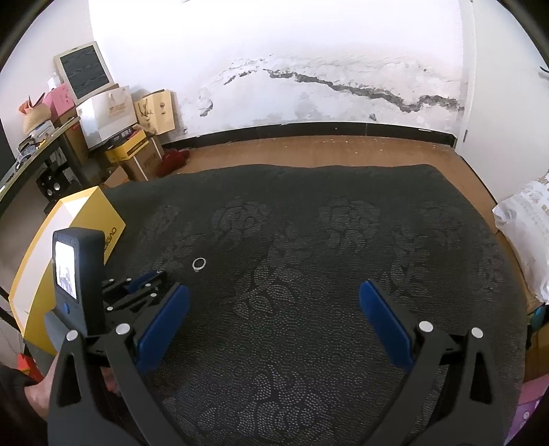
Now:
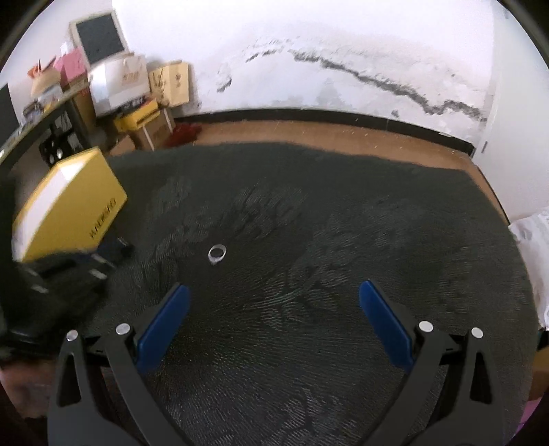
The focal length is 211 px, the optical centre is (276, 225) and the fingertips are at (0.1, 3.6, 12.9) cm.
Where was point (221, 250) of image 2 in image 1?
[202, 261]
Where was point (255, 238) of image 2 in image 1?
[228, 249]
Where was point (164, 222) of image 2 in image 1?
[157, 244]
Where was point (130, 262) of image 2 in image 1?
[130, 279]
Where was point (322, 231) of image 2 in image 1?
[288, 238]
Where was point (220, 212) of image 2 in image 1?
[201, 230]
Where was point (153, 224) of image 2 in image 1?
[148, 246]
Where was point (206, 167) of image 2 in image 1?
[189, 194]
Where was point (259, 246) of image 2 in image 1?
[232, 254]
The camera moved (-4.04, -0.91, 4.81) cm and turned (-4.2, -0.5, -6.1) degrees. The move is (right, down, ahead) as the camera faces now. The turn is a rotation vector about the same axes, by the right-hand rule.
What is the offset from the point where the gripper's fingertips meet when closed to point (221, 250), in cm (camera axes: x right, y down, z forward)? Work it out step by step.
In image 1: (202, 261)
Lens distortion: too large to triangulate
Depth ≈ 22.2 cm
Right of the camera = (x - centre x) · depth / focal length = (221 - 276) · 22.2 / 211 = -5.8 cm
Down from the camera = (y - centre y) · depth / focal length = (250 - 225) · 22.2 / 211 = 2.6 cm
From the fingertips = (right, down, depth) - fingertips = (-5.8, 2.6, 22.2) - (0.1, 3.6, 12.9) = (-5.9, -1.0, 9.3) cm
Between the fingers? no
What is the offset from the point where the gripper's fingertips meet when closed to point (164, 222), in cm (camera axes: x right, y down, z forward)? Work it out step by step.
In image 1: (157, 244)
Lens distortion: too large to triangulate
Depth ≈ 25.6 cm
Right of the camera ≈ -15.1 cm
Down from the camera ≈ -0.4 cm
From the fingertips = (right, down, depth) - fingertips = (-15.1, -0.4, 25.6) - (0.1, 3.6, 12.9) = (-15.2, -4.0, 12.7) cm
Between the fingers? no
